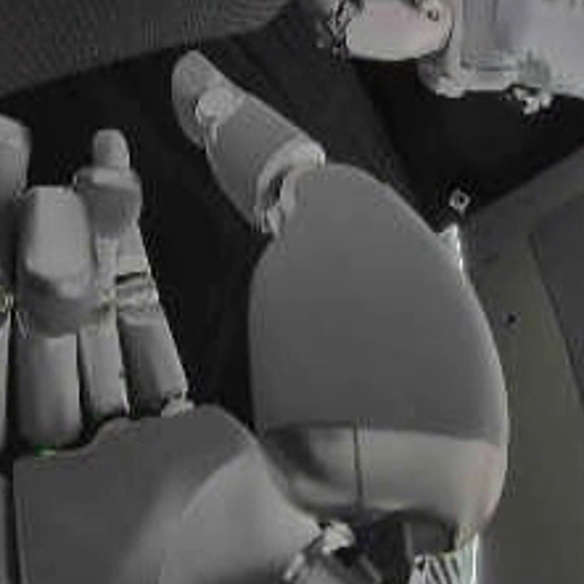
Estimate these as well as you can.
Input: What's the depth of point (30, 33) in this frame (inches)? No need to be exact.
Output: 7 in, roughly.
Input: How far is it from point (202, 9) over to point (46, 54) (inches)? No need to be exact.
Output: Looks like 10 in.
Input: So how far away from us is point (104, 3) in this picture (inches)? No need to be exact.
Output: I'd say 9 in.
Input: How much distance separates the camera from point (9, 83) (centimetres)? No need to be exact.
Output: Approximately 20 cm.
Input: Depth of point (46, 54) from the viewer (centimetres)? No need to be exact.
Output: The camera is 21 cm from point (46, 54).
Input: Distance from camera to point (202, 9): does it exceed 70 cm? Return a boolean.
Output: False
